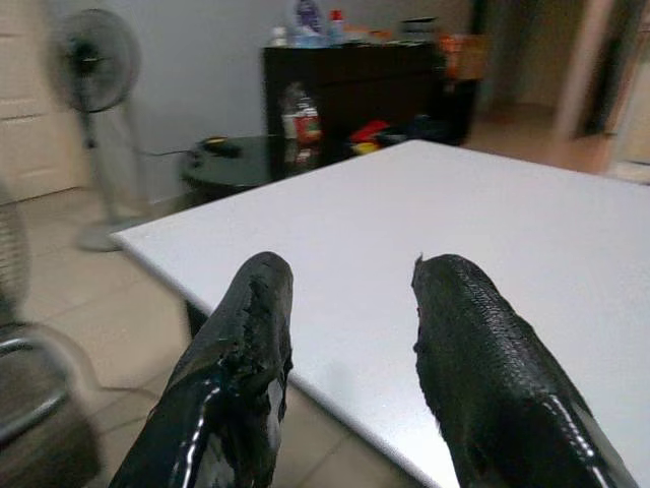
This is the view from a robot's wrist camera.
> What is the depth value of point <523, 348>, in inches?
around 2.4 inches
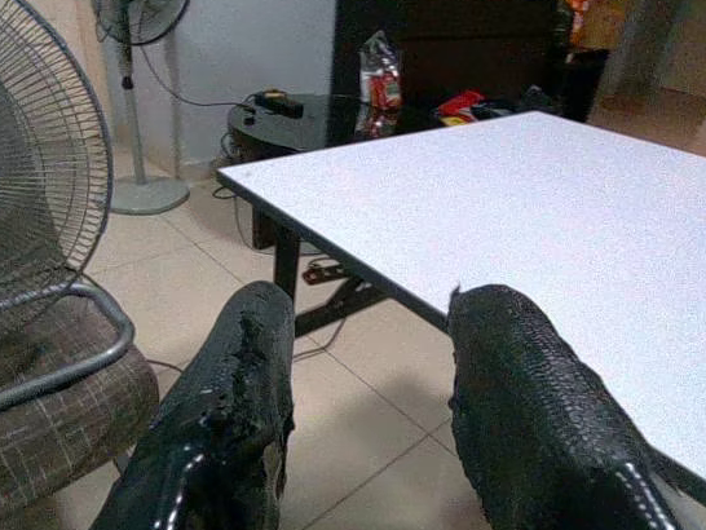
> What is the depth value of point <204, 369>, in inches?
around 2.7 inches
